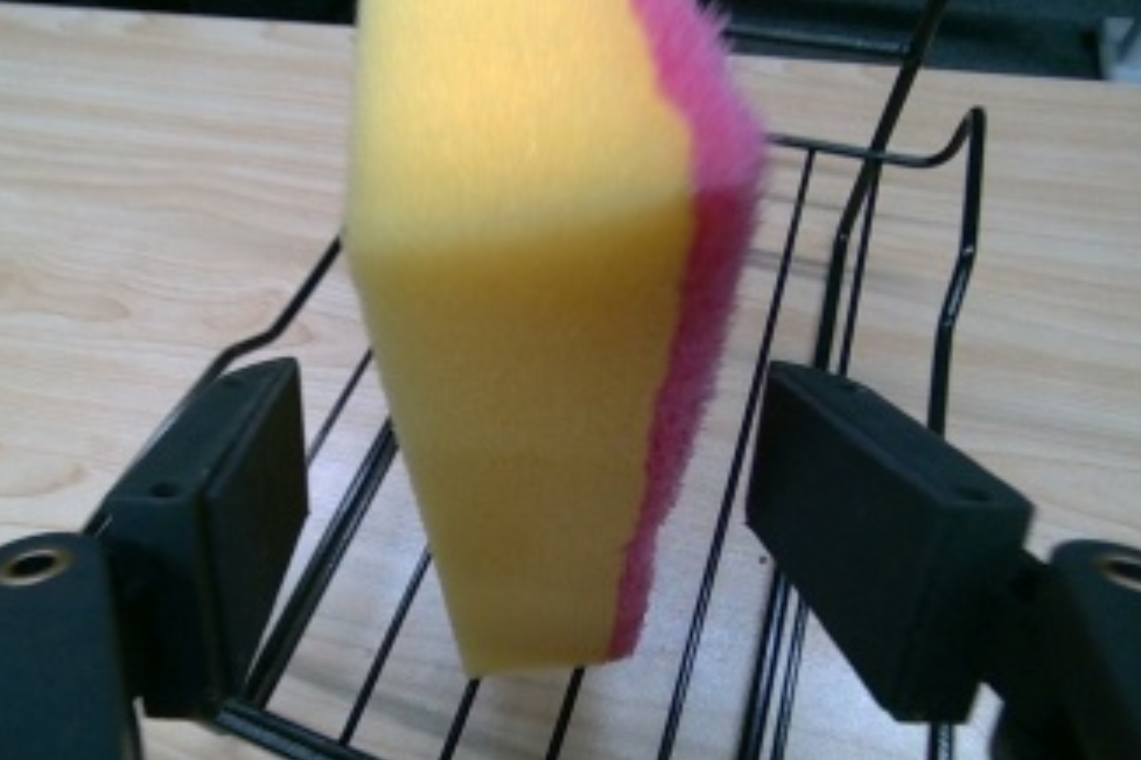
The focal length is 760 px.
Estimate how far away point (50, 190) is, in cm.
29.8
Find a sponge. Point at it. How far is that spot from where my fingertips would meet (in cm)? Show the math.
Where the fingertips would meet: at (527, 433), depth ≈ 11.2 cm
Sponge: at (558, 134), depth ≈ 5.6 cm
Forward = object depth - fingertip depth = 5.6 - 11.2 = -5.6 cm
Right of the fingertips ≈ -0.2 cm
Down from the fingertips ≈ -2.5 cm
Distance = √(forward² + right² + down²) = √((-5.6)² + (-0.2)² + (-2.5)²) = 6.1 cm
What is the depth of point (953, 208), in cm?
23.9
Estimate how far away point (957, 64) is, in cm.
131.7
